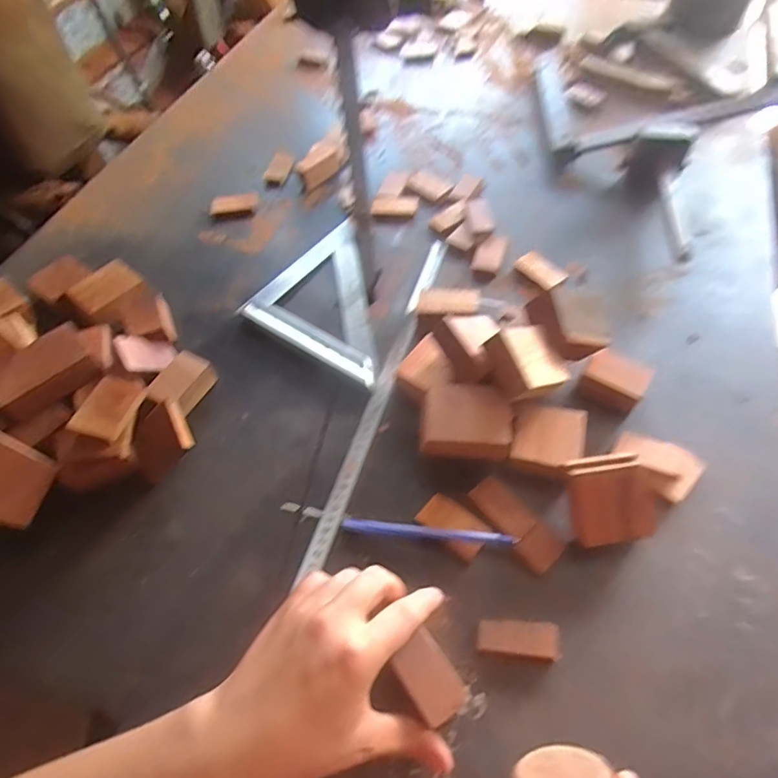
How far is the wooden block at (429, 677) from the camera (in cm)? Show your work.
Edges: (407, 642), (454, 715)
Actual size ≈ 5.4 cm
Apparent size = √((454 − 407)² + (715 − 642)²) = 87 px
Focal length ≈ 510 px
Depth = focal length × actual size / apparent size = 510 × 5.4 / 87 = 31.7 cm
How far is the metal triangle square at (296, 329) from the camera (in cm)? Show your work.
Edges: (239, 308), (374, 384)
Actual size ≈ 16.9 cm
Apparent size = √((374 − 239)² + (384 − 308)²) = 155 px
Depth = focal length × actual size / apparent size = 510 × 16.9 / 155 = 55.6 cm
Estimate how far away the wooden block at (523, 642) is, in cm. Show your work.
Edges: (477, 635), (559, 642)
Actual size ≈ 6.0 cm
Apparent size = √((559 − 477)² + (642 − 635)²) = 82 px
Depth = focal length × actual size / apparent size = 510 × 6.0 / 82 = 37.3 cm
